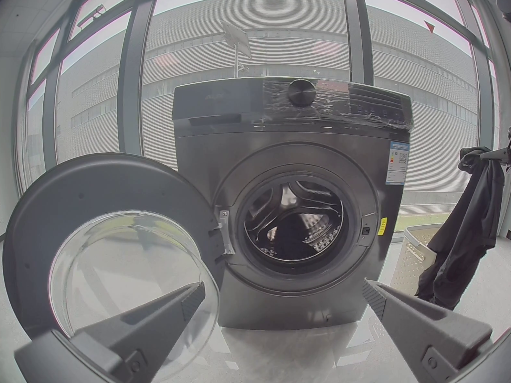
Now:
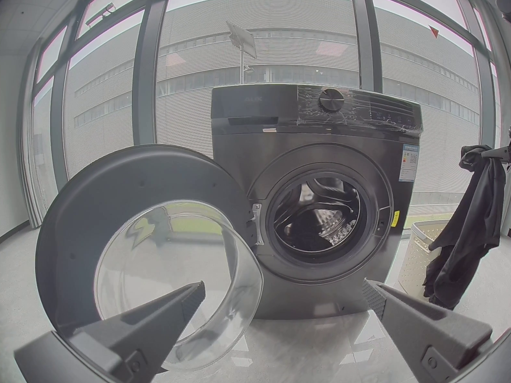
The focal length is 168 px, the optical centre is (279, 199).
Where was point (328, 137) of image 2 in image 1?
[300, 135]
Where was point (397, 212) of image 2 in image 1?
[384, 219]
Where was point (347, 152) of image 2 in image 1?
[324, 152]
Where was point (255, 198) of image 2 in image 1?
[223, 204]
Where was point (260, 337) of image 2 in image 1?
[239, 348]
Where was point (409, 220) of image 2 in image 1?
[402, 223]
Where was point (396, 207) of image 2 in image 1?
[383, 213]
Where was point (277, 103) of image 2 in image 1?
[241, 99]
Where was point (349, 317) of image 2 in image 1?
[335, 329]
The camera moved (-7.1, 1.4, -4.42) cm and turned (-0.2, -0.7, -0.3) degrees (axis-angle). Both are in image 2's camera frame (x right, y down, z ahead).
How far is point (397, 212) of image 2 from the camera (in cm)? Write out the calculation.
Same point in image 1: (384, 219)
Lens distortion: too large to triangulate
Estimated depth ~ 46.5 cm
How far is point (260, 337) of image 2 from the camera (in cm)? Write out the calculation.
Same point in image 1: (239, 348)
Lens distortion: too large to triangulate
Estimated depth ~ 54.6 cm
